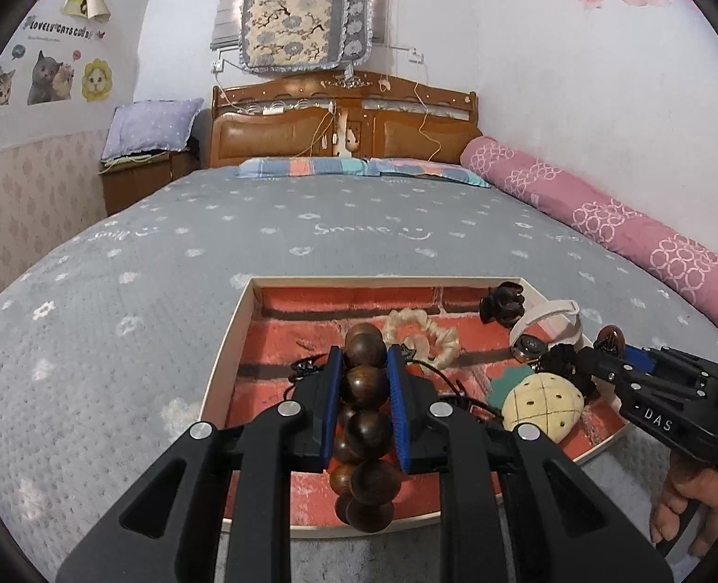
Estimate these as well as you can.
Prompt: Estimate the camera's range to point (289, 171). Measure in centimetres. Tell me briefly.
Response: Point (289, 171) lies at roughly 121.9 cm from the camera.

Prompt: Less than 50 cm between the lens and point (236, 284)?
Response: Yes.

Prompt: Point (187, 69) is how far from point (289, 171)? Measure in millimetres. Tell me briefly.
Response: A string stretched from point (289, 171) to point (187, 69) would measure 1298 mm.

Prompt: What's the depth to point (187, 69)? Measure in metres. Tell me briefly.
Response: The depth of point (187, 69) is 1.271 m.

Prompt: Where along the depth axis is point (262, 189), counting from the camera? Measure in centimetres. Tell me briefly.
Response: Measured from the camera, point (262, 189) is 93.5 cm away.

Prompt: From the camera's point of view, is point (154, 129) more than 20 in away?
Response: Yes.

